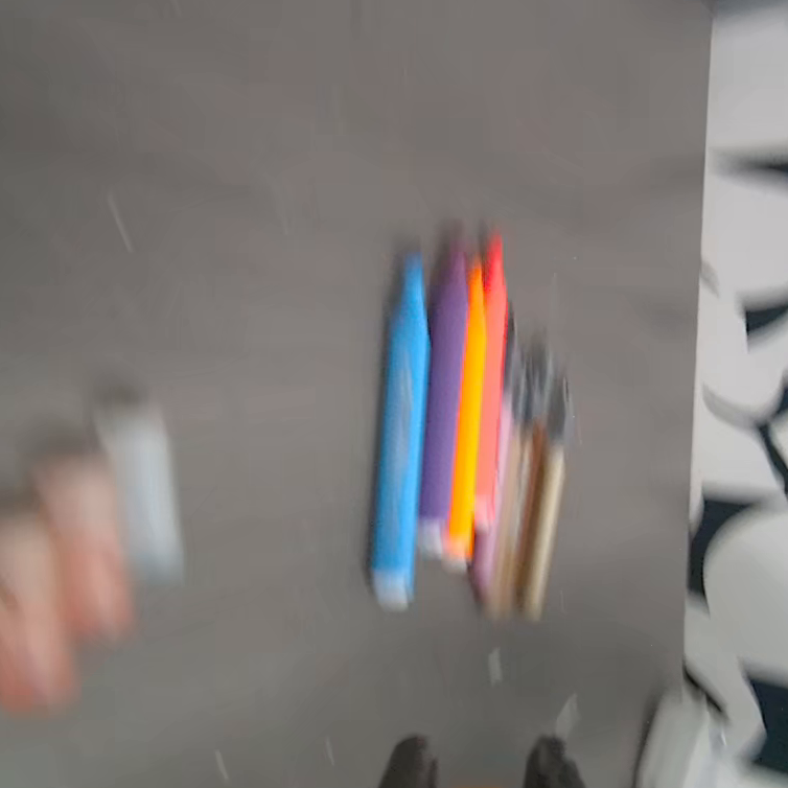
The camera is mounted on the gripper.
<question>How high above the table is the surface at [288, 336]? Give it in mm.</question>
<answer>0 millimeters</answer>
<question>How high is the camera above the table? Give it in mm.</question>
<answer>171 millimeters</answer>
